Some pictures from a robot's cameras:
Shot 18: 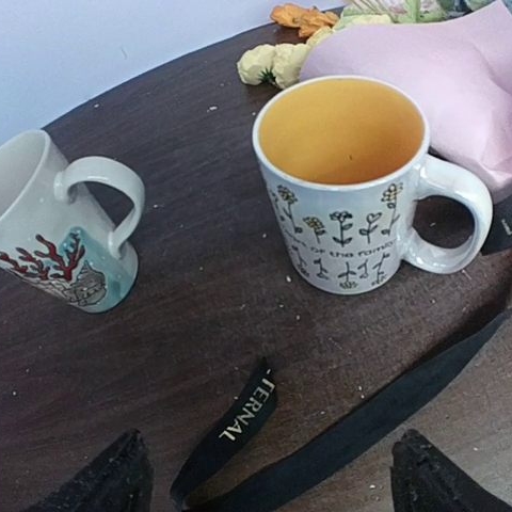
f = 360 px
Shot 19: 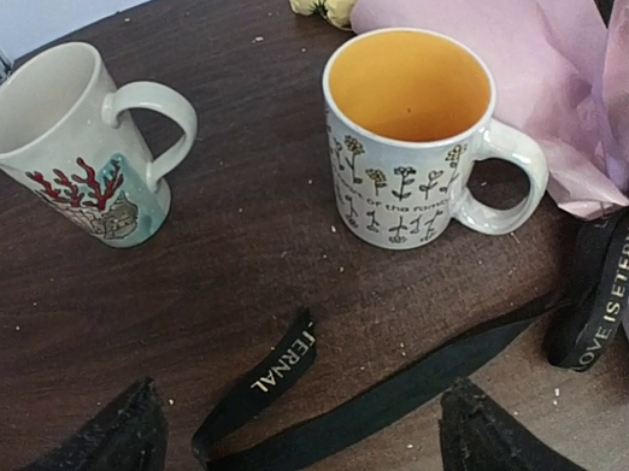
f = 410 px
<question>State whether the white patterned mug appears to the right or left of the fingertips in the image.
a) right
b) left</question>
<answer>a</answer>
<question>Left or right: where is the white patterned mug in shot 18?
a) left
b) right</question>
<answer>b</answer>
